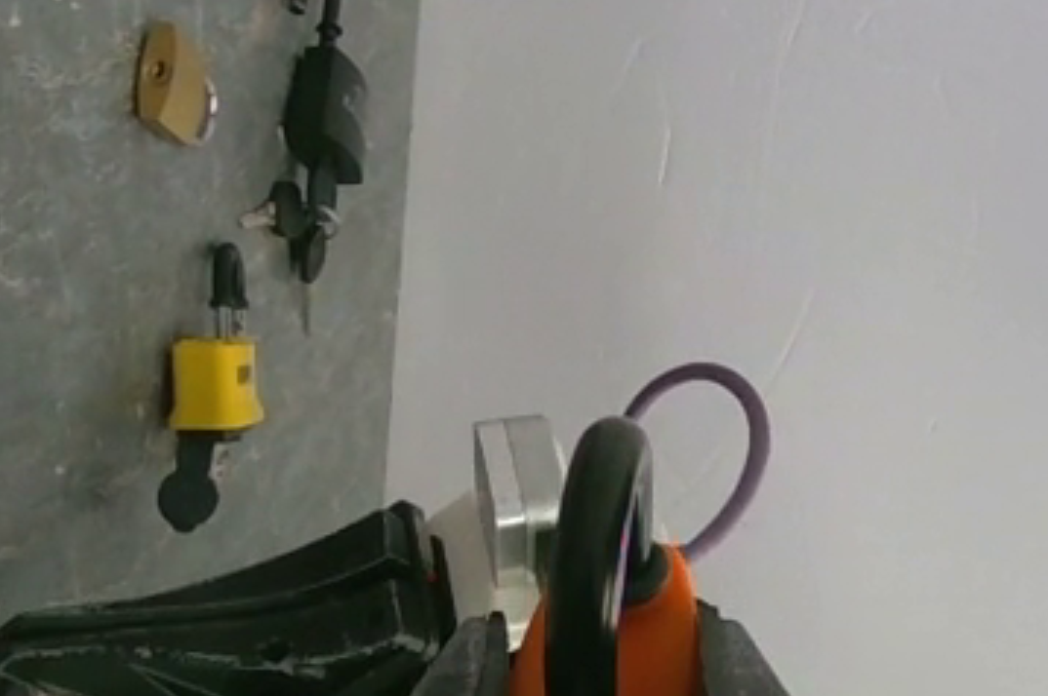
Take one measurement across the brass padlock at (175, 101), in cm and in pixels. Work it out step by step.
Real size ≈ 3.9 cm
Edge pixels: (175, 30), (175, 141)
Size in pixels = 141 - 30 = 111 px
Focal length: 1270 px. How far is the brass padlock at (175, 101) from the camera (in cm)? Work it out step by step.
Depth = focal length · real size / size in pixels = 1270 · 3.9 / 111 = 44.6 cm
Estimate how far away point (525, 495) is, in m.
0.379
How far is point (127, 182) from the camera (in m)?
0.457
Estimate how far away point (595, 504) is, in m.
0.122
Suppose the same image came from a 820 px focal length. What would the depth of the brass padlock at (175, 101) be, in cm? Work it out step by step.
Depth = focal length · real size / size in pixels = 820 · 3.9 / 111 = 28.8 cm
